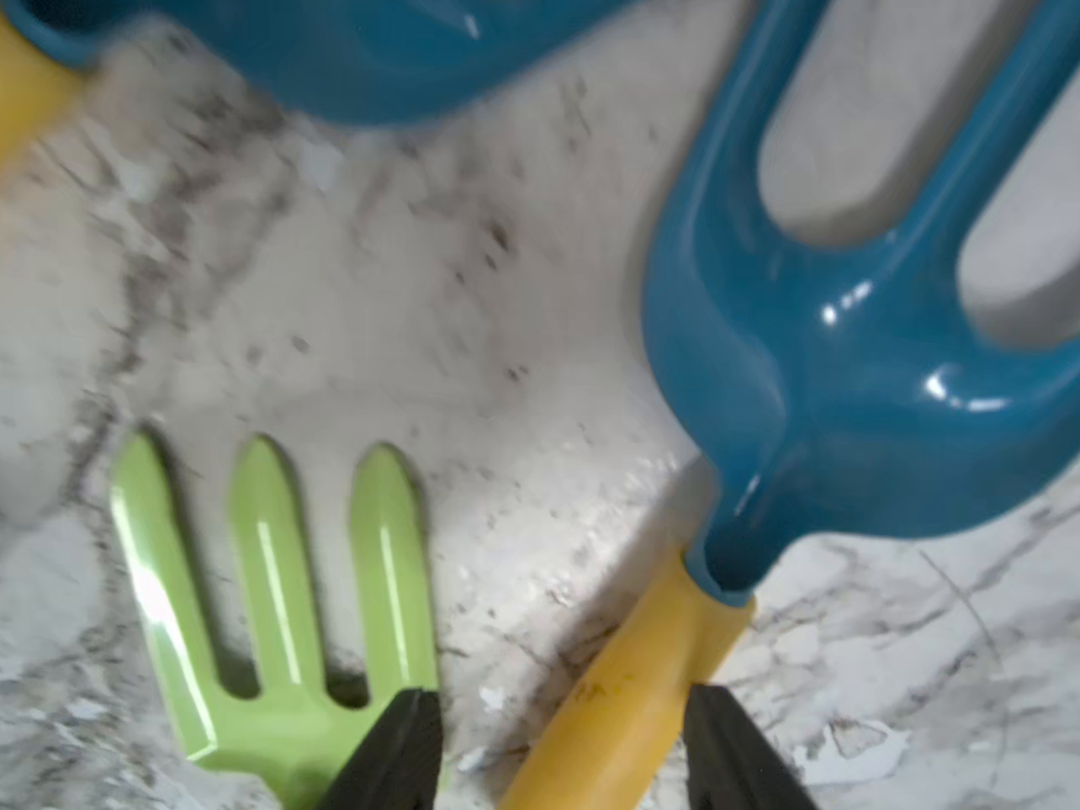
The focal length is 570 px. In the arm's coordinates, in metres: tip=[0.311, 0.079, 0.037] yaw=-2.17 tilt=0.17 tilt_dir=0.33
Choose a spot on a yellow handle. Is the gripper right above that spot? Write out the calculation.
Yellow handle: pixel (622, 733)
Going straight down, the gripper lands at: (566, 607)
Offset right in the image ≈ 0.013 m
Offset up in the image ≈ -0.010 m
Image right, in the arm's axes = (cos(yaw), sin(yaw)) = (cos(-2.17), sin(-2.17)) = (-0.564, -0.826)
Image up, in the arm's axes = (-sin(yaw), cos(yaw)) = (0.826, -0.564)
Move = offset right · image right + offset up · image up = 0.013 · (-0.564, -0.826) + (-0.010) · (0.826, -0.564) = (-0.016, -0.005) m
New position = tip + move = (0.311, 0.079) + (-0.016, -0.005) = (0.295, 0.074) m
Length of the move = √((-0.016)² + (-0.005)²) = 0.017 m
Lined up (within 0.02 m)? 0.017 < 0.02, so yes
